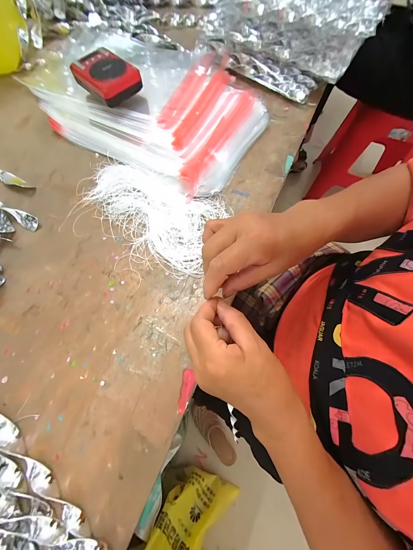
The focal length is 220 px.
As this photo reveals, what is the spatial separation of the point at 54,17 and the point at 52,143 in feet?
1.525

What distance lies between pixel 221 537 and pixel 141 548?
1.041ft

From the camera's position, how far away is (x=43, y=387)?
0.279m

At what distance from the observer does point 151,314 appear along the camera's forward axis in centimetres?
30.6

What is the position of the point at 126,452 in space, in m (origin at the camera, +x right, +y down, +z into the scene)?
(-0.090, 0.201, 0.250)

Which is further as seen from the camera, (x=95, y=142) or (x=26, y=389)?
(x=95, y=142)

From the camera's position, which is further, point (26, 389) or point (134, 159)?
point (134, 159)

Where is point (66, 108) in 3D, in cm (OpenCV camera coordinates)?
(-29.2, -34.7, 46.0)

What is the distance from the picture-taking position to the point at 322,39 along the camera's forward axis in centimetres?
41.2

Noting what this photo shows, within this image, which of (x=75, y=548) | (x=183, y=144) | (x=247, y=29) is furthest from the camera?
(x=247, y=29)

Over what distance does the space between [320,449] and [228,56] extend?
693 mm

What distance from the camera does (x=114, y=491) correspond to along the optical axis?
0.773 ft

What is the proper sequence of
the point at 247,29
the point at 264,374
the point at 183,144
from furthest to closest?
the point at 247,29
the point at 183,144
the point at 264,374

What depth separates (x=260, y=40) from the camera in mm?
432

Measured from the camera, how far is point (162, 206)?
35.5 centimetres

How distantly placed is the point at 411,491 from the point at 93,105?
2.266 ft

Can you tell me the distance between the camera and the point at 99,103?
1.469 feet

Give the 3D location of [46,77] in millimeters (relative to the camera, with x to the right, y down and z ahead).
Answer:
(-379, -470, 523)

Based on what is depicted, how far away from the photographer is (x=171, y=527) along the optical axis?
2.090ft

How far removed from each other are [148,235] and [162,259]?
0.157ft

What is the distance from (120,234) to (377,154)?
62.57 inches

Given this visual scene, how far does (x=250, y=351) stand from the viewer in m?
0.186

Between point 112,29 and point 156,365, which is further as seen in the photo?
point 112,29
